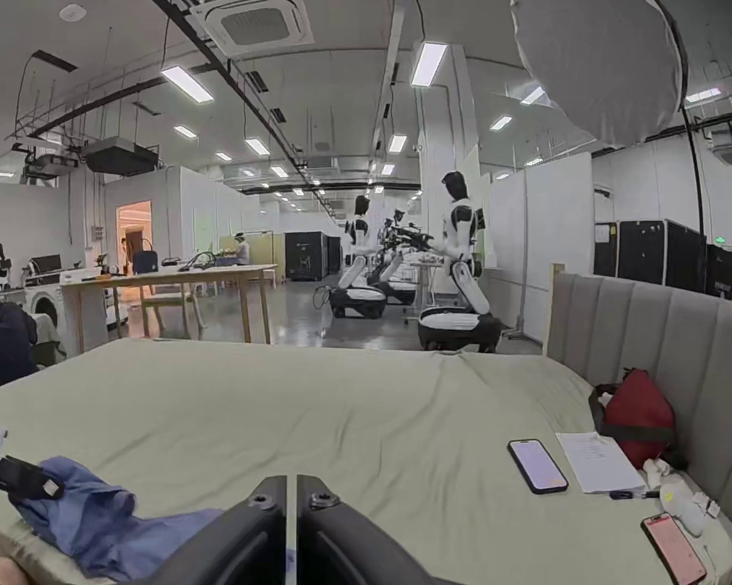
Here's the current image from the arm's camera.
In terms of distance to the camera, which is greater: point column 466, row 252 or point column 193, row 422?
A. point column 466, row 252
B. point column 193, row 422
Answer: A.
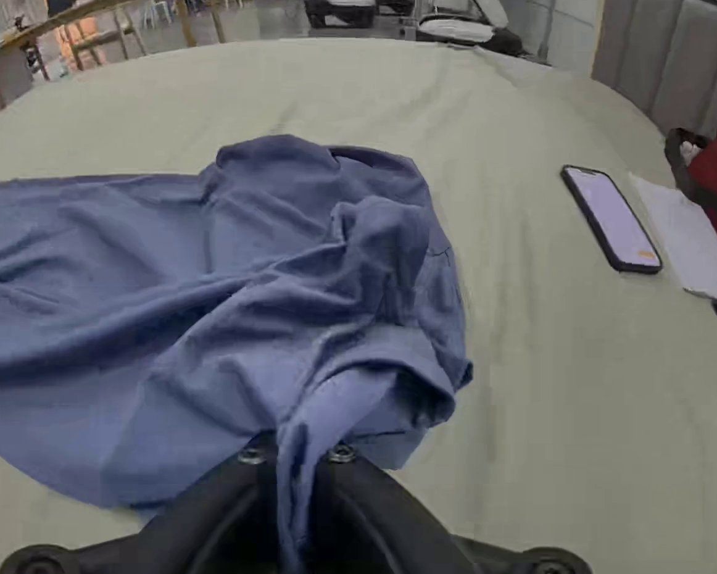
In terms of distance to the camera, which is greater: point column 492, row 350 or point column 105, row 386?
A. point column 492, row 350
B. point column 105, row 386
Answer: A.
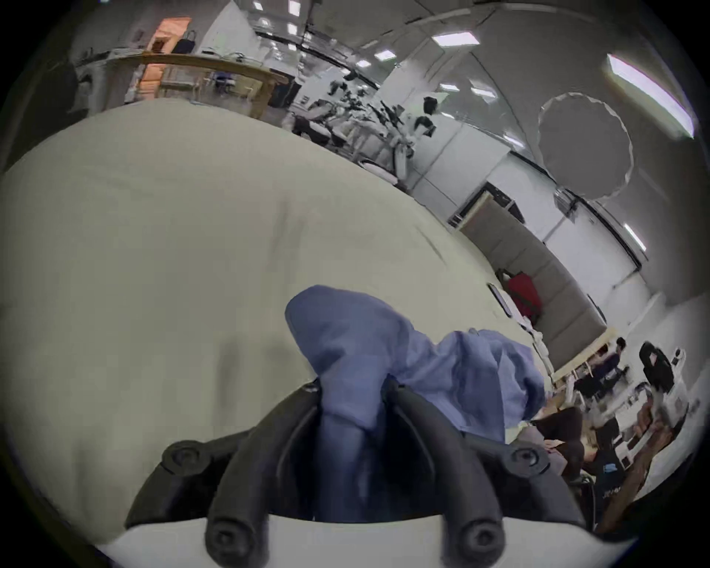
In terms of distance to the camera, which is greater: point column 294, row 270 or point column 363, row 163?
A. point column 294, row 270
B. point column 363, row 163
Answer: B.
